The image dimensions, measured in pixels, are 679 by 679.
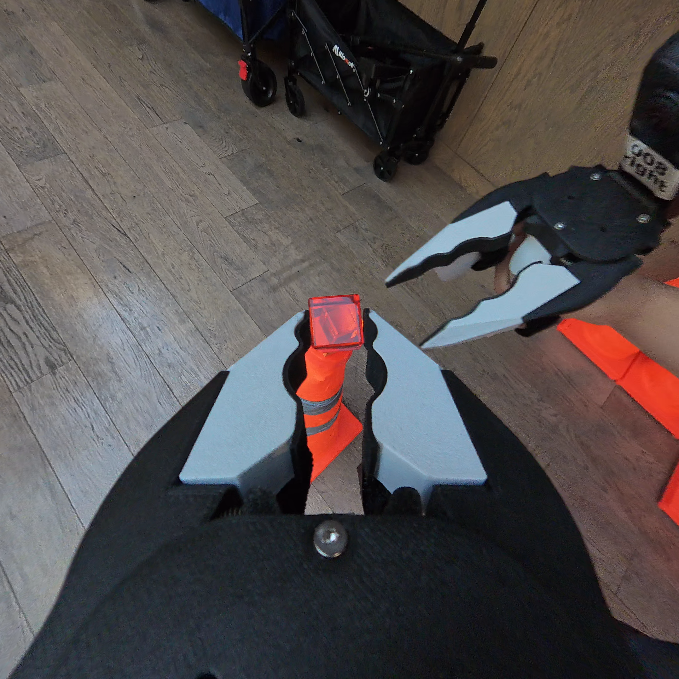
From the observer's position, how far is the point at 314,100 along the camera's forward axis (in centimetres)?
152.8

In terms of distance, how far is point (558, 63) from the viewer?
0.974 metres

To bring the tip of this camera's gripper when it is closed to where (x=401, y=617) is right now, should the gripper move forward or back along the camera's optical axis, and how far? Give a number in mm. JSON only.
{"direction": "back", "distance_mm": 111}

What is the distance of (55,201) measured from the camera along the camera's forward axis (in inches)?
41.35

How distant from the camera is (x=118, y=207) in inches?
42.66

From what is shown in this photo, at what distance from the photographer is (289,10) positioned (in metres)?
1.137

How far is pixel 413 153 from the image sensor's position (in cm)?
139.3

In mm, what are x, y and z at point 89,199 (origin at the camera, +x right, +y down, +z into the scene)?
(-945, -527, 1077)

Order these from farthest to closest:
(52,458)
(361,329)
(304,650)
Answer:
(52,458) > (361,329) > (304,650)

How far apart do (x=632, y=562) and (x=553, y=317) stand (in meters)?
1.267

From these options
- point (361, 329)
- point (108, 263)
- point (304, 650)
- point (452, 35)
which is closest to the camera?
point (304, 650)

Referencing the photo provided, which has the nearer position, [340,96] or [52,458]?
[52,458]

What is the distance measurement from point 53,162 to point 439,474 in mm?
1708

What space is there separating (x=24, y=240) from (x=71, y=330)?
0.401 m

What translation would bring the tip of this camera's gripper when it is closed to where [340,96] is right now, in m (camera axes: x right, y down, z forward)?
(0.006, -1.011, 1.051)

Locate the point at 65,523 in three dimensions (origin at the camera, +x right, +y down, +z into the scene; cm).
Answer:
(-69.2, 46.5, 71.8)

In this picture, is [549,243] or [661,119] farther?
[549,243]

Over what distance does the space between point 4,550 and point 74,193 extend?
45.12 inches

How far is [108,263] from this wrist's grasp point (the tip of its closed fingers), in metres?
1.190

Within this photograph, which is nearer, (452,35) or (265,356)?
(265,356)

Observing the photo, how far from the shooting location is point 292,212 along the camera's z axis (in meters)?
1.215

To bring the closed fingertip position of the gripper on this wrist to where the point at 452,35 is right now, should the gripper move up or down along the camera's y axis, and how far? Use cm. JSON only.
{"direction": "up", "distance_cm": 121.4}

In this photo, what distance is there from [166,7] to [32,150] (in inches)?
50.71

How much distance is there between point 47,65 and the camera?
1304 millimetres

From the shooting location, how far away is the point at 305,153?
136.2 cm

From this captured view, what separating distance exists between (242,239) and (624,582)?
67.21 inches

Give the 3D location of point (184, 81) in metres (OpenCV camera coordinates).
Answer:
(-0.772, -1.282, 1.415)
